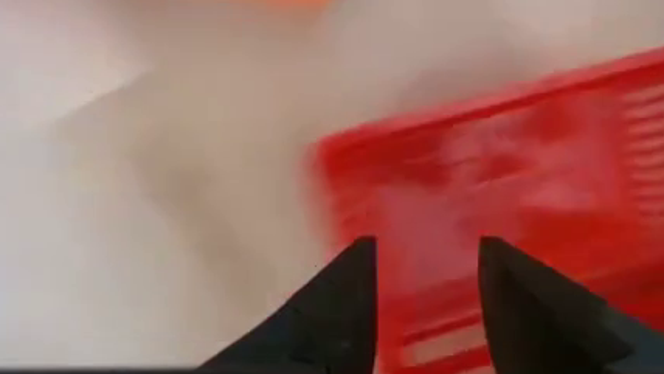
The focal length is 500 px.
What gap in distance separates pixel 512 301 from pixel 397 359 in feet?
0.50

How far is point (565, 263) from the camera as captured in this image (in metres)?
0.22

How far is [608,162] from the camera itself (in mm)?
212

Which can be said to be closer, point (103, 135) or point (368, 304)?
point (368, 304)

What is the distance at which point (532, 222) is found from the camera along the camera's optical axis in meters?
0.22

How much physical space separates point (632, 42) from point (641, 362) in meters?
0.20

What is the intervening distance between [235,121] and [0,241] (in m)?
0.10

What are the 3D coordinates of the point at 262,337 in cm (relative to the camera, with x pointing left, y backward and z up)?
(0.8, -6.4, -1.9)

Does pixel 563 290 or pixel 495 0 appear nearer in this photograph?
pixel 563 290

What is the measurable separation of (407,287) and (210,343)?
8.9 cm

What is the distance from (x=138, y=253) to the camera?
217 mm

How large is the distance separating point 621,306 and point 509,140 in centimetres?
9.8

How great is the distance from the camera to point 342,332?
0.212ft

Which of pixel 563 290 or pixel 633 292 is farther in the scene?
pixel 633 292

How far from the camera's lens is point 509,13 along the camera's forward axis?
0.663ft

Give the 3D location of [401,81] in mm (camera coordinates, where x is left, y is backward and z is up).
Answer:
(-29, -206, 44)

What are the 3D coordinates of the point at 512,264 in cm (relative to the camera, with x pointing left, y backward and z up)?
(-3.2, -8.6, -1.4)

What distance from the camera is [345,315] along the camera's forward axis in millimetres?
69

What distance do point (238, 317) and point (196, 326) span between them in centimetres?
1.8

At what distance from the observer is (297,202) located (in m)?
0.21

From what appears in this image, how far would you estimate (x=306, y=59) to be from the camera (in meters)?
0.20
